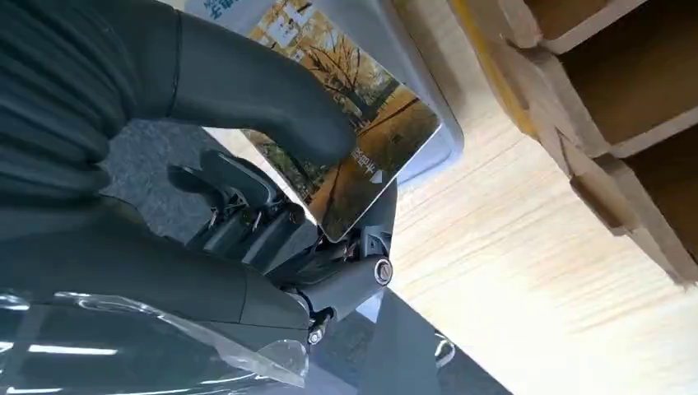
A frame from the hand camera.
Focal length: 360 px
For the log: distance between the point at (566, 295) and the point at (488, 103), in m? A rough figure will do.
0.18

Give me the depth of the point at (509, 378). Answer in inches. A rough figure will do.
13

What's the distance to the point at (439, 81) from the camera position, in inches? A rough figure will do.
7

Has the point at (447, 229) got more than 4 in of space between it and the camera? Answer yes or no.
yes

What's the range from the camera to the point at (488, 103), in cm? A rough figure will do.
19

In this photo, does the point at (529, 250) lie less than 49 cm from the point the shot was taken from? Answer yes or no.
yes

